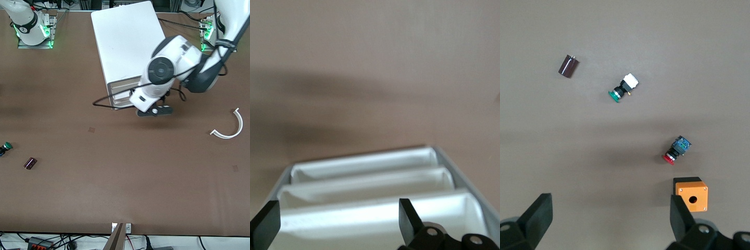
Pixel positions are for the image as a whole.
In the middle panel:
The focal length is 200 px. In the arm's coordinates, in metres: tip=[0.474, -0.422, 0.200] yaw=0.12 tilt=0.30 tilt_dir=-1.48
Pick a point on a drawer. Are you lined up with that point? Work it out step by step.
Drawer: pixel (377, 221)
Going straight down, the gripper lands at: (347, 118)
Offset right in the image ≈ 0.037 m
Offset up in the image ≈ -0.075 m
Image right, in the arm's axes = (cos(yaw), sin(yaw)) = (cos(0.12), sin(0.12)) = (0.993, 0.120)
Image up, in the arm's axes = (-sin(yaw), cos(yaw)) = (-0.120, 0.993)
Move = offset right × image right + offset up × image up = 0.037 × (0.993, 0.120) + (-0.075) × (-0.120, 0.993) = (0.046, -0.070) m
New position = tip + move = (0.474, -0.422) + (0.046, -0.070) = (0.520, -0.492) m
Distance to move = √(0.046² + (-0.070)²) = 0.084 m
Lined up (within 0.02 m)? 0.084 ≥ 0.02, so no
